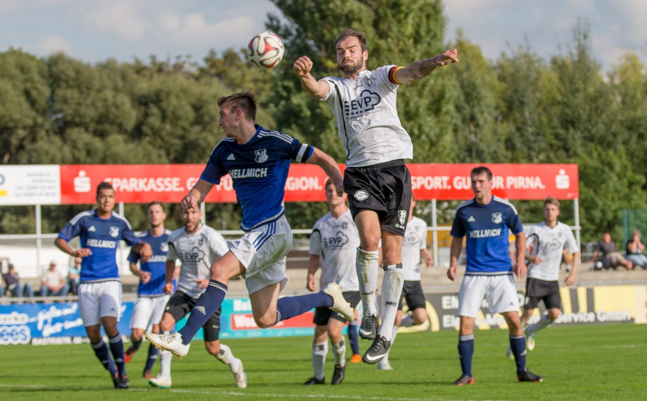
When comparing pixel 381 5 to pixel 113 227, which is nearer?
pixel 113 227

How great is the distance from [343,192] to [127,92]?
4459 centimetres

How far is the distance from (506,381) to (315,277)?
15.5 meters

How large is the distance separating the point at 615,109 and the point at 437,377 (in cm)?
4473

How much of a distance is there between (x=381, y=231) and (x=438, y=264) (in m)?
22.6

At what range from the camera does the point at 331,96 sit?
23.7ft

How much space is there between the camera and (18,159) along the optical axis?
155 feet

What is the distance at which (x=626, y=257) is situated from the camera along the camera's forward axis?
2700 centimetres

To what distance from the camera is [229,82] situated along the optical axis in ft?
196

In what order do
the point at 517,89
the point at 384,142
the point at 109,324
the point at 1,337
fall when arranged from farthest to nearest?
the point at 517,89 > the point at 1,337 > the point at 109,324 > the point at 384,142

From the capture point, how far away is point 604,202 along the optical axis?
150 feet

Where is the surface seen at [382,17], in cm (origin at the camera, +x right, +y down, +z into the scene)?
(269, -828, 3516)

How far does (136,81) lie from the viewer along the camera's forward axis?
4981cm

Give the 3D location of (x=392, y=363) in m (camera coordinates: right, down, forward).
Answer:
(1.26, 2.96, 14.11)

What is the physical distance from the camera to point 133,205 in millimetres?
46656

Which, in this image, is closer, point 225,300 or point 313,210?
point 225,300

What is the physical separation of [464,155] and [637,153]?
1224 centimetres

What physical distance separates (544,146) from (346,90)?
47.1 metres

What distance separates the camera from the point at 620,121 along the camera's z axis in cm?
5153

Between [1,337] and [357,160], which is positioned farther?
[1,337]

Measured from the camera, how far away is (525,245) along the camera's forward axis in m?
10.6

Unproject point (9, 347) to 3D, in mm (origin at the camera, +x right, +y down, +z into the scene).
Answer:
(-8502, 3991, 20984)

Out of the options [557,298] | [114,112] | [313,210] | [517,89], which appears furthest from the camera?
[517,89]
